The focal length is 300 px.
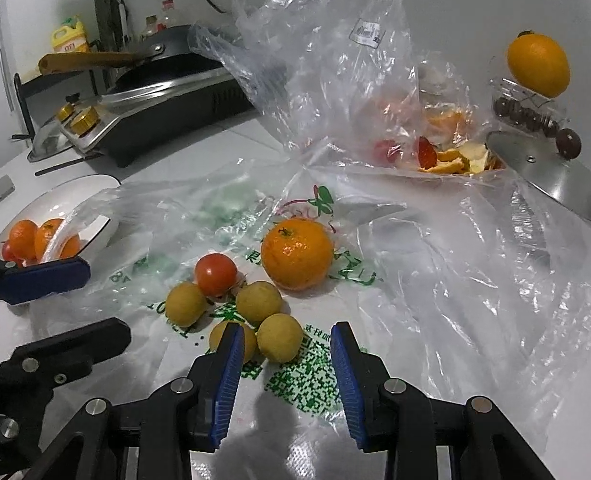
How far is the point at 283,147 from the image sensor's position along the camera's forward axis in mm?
352

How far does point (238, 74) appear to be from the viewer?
1.199 feet

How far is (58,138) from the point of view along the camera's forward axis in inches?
19.61

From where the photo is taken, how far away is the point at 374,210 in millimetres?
179

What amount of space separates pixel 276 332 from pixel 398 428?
0.298 feet

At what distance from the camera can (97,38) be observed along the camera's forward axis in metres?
0.74

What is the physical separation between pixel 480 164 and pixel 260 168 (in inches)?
9.73

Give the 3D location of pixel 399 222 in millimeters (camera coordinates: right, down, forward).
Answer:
(58, -10, 159)

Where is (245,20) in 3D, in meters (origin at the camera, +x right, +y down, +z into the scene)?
(-0.051, -0.236, 0.249)

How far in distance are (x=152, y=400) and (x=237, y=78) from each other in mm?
410

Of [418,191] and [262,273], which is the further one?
[262,273]

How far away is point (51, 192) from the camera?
25.6cm

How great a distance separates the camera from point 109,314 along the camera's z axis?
16.9 centimetres

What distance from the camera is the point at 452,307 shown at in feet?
0.42

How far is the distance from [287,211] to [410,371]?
13.7 centimetres

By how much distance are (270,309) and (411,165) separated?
0.654ft

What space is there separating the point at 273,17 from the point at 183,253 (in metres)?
0.25

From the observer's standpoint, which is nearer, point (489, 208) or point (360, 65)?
point (489, 208)

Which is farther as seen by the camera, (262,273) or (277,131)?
(277,131)

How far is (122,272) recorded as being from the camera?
0.19 m

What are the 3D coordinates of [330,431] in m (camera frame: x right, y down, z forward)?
(0.018, 0.093, 0.120)

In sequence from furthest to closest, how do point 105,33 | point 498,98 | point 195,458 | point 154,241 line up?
point 105,33 > point 498,98 > point 154,241 > point 195,458

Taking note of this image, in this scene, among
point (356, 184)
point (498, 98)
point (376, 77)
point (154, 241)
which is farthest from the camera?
point (498, 98)
